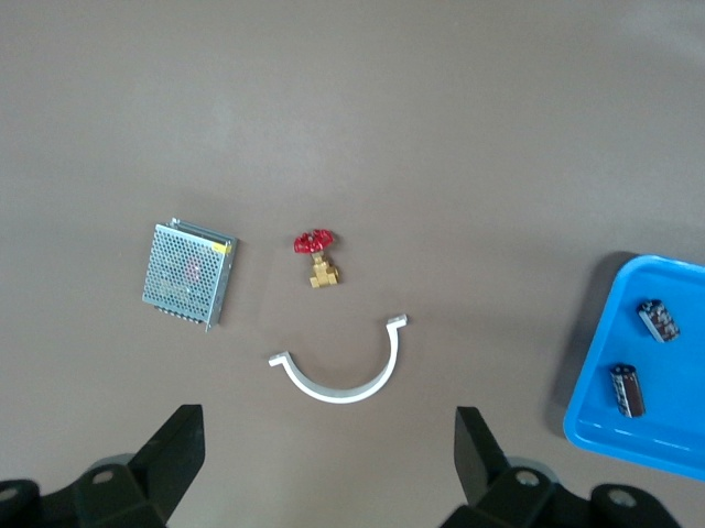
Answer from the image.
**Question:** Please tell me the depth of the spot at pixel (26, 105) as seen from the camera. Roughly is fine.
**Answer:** Roughly 59 cm

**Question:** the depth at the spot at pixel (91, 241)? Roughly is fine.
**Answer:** Roughly 61 cm

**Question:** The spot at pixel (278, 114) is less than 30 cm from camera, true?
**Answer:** No

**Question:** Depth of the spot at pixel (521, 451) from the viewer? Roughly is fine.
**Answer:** Roughly 59 cm

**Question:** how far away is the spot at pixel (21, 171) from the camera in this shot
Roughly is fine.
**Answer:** Roughly 61 cm

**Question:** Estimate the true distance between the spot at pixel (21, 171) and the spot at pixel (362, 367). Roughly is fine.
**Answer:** Roughly 56 cm

